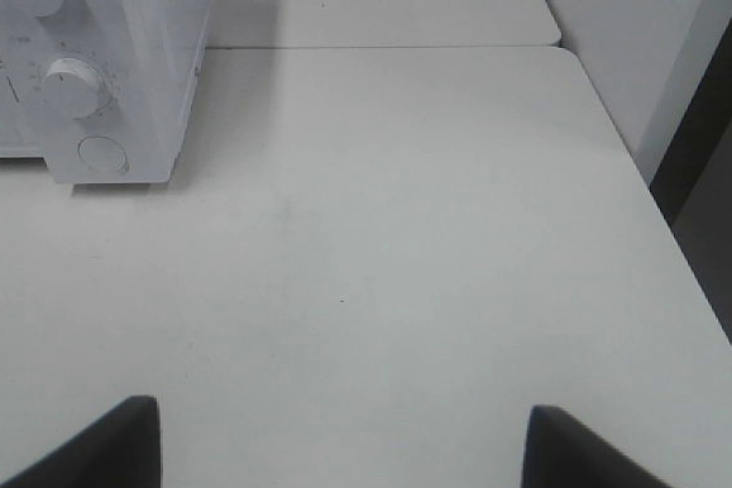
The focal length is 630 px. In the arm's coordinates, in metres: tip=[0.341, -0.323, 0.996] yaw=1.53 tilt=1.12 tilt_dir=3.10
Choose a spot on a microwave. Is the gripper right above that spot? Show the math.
Microwave: at (96, 76)
Where the gripper would land: below the picture
Gap right in the picture ≈ -0.165 m
Gap up in the picture ≈ 0.335 m
Picture right, in the arm's axes = (cos(yaw), sin(yaw)) = (cos(1.53), sin(1.53)) = (0.041, 0.999)
Picture up, in the arm's axes = (-sin(yaw), cos(yaw)) = (-0.999, 0.041)
Move = gap right · picture right + gap up · picture up = -0.165 · (0.041, 0.999) + 0.335 · (-0.999, 0.041) = (-0.341, -0.151) m
Target = tip + move = (0.341, -0.323) + (-0.341, -0.151) = (0.000, -0.474) m
Length of the move = √((-0.341)² + (-0.151)²) = 0.373 m
Lined up (within 0.02 m)? 0.373 ≥ 0.02, so no
